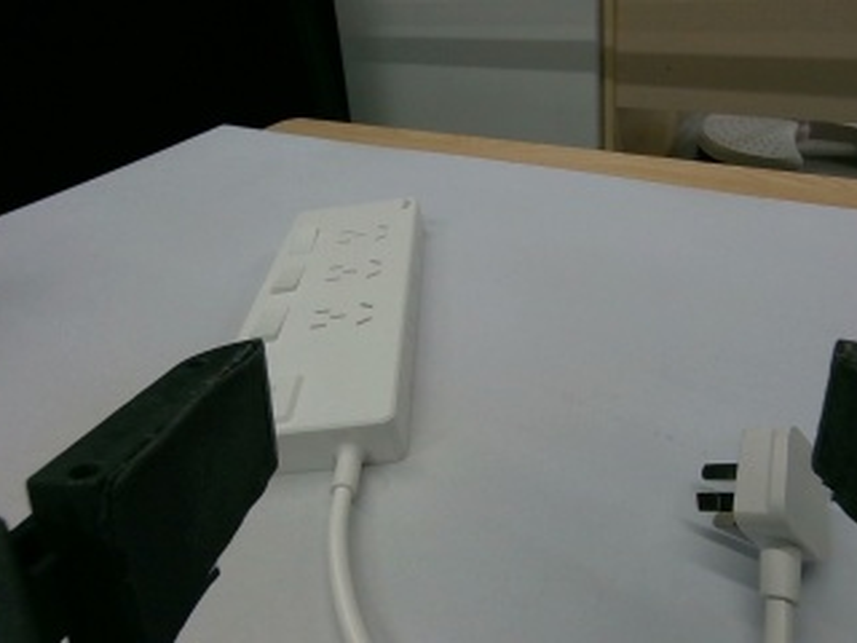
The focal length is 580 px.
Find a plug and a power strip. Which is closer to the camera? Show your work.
Plug: pixel (775, 507), depth ≈ 17.3 cm
Power strip: pixel (333, 314), depth ≈ 29.7 cm
Comparison: 17.3 < 29.7
Answer: plug
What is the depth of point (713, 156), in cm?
185.8
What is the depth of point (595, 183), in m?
0.448
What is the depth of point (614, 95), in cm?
151.5
